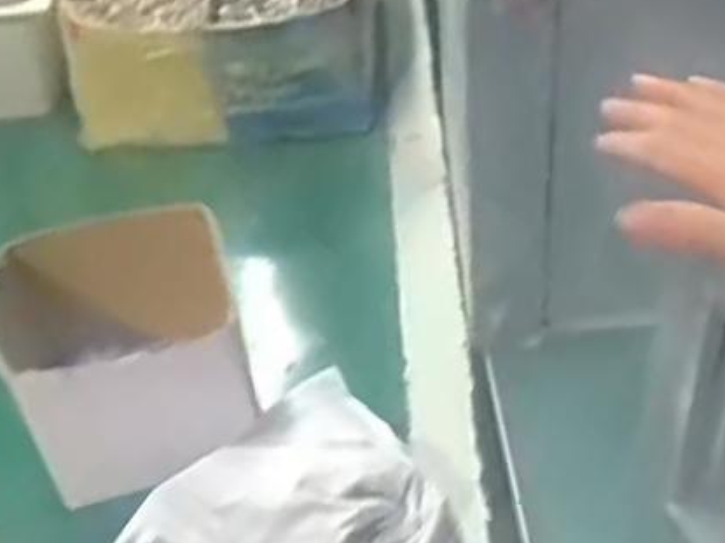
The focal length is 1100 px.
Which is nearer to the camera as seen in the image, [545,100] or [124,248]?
[545,100]

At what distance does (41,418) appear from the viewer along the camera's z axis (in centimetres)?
66.9

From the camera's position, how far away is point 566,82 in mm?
648

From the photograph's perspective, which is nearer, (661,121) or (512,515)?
(661,121)

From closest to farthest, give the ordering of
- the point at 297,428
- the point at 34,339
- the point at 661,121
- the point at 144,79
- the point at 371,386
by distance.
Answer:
the point at 661,121
the point at 297,428
the point at 34,339
the point at 144,79
the point at 371,386

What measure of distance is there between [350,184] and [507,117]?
38.2 cm

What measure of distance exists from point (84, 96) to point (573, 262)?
485 millimetres

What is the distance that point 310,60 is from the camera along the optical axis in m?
0.972

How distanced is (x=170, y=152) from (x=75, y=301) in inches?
10.52

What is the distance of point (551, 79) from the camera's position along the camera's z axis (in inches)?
25.53

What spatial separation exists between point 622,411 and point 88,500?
0.349 m

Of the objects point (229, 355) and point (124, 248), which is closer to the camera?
point (229, 355)

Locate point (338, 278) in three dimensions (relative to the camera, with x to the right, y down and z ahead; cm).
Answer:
(-2.2, 0.7, 109.2)

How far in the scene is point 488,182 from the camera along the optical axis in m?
0.711

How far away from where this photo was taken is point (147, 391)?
0.679 m

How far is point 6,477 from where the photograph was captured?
28.61 inches

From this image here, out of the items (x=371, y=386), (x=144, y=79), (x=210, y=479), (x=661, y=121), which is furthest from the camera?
(x=371, y=386)

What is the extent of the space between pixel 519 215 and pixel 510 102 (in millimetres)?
89

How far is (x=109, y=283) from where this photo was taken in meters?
0.782

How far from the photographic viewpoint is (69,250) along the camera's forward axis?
2.489 ft

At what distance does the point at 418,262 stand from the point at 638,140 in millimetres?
413

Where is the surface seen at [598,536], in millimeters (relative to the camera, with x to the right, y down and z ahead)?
(154, 175, 703)

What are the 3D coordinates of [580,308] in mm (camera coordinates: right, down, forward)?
(157, 26, 777)
